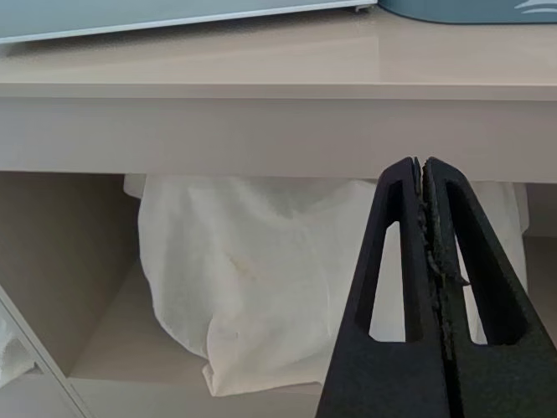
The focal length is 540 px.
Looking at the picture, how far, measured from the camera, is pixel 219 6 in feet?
1.706

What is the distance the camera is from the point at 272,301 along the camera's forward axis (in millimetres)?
748

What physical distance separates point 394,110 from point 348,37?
10.1 cm

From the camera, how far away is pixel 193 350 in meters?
0.834

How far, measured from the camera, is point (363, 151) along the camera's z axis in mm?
478

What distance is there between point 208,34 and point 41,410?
702 mm

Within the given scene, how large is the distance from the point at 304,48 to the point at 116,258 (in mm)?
611

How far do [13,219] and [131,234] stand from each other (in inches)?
10.84

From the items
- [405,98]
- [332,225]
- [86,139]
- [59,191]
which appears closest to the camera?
[405,98]

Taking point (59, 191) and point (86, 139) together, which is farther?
point (59, 191)

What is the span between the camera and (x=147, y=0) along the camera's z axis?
517 millimetres

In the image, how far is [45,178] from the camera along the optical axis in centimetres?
80.8

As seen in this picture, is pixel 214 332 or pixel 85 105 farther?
pixel 214 332

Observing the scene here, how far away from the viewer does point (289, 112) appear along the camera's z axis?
18.42 inches

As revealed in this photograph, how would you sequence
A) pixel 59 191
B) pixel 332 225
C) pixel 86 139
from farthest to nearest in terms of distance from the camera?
pixel 59 191 → pixel 332 225 → pixel 86 139

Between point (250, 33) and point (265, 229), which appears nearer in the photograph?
point (250, 33)

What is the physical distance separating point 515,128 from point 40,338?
686mm

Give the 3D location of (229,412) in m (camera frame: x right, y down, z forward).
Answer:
(-0.070, 0.304, 0.841)

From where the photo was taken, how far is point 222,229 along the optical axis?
717mm

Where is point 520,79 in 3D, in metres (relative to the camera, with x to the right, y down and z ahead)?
(0.191, -0.104, 0.404)

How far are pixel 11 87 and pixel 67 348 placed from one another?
1.562 feet

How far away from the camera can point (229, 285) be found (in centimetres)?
76.1

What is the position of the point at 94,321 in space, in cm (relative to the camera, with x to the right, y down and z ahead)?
(-28.4, 17.6, 92.3)
